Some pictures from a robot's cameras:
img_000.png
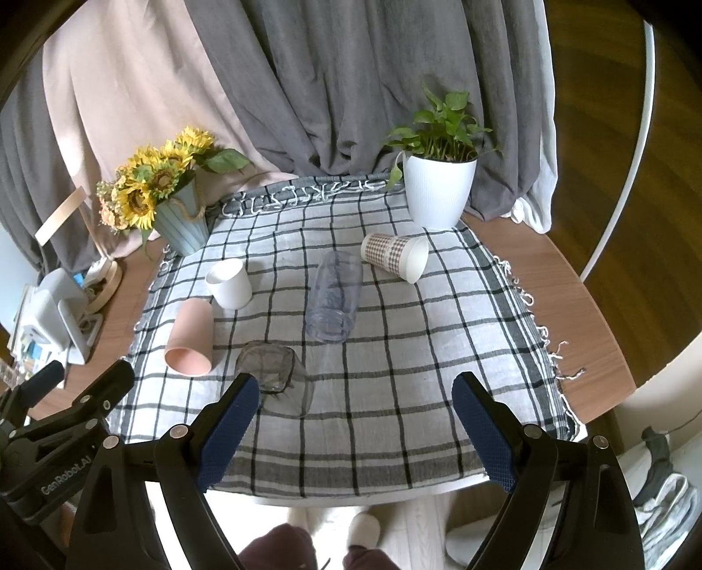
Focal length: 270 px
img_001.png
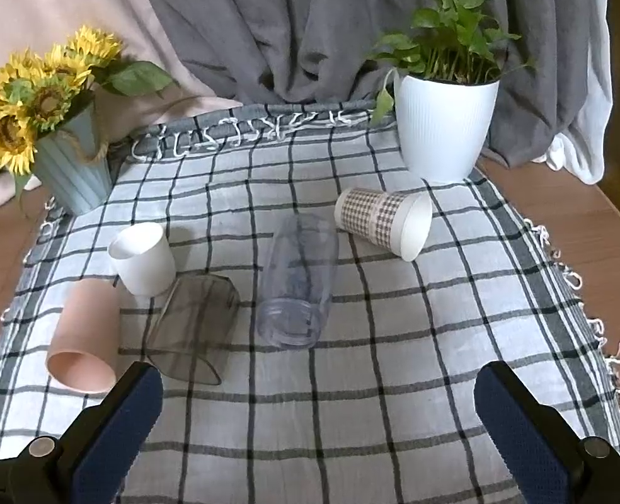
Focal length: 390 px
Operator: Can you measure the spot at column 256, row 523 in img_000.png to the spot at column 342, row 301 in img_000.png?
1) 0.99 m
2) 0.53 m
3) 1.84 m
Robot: 1
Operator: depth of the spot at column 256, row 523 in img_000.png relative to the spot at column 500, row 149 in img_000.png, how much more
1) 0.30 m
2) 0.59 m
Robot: 1
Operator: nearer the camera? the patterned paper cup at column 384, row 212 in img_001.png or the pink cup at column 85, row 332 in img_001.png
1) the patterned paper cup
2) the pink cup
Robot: 2
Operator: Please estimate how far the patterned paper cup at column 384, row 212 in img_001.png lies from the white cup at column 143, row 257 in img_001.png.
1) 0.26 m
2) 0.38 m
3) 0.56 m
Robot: 1
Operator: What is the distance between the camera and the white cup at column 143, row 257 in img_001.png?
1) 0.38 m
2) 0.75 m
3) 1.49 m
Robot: 1
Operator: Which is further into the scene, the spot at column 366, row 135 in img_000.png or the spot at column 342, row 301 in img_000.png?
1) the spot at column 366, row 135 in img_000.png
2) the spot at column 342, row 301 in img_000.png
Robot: 1
